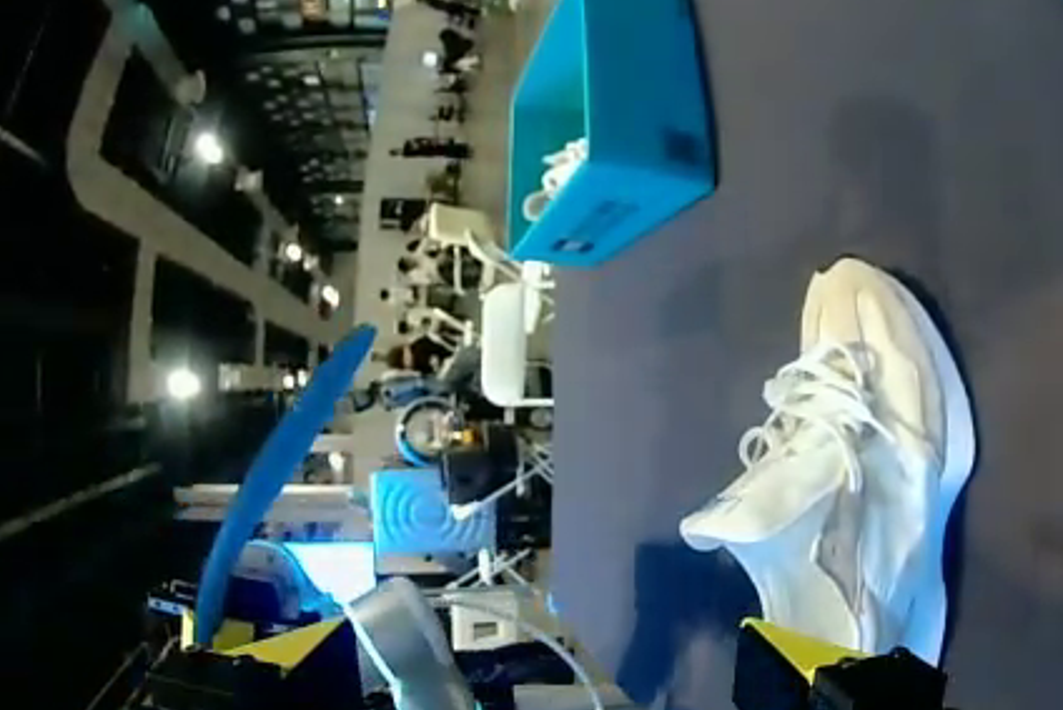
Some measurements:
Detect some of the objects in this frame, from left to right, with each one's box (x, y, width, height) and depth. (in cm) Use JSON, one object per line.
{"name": "white chair", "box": [404, 306, 70, 43], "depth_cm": 462.9}
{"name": "white chair", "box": [424, 203, 97, 88], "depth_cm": 270.5}
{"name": "white chair", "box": [481, 281, 73, 128], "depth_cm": 182.6}
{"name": "white sneaker", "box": [679, 258, 296, 407], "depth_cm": 23.0}

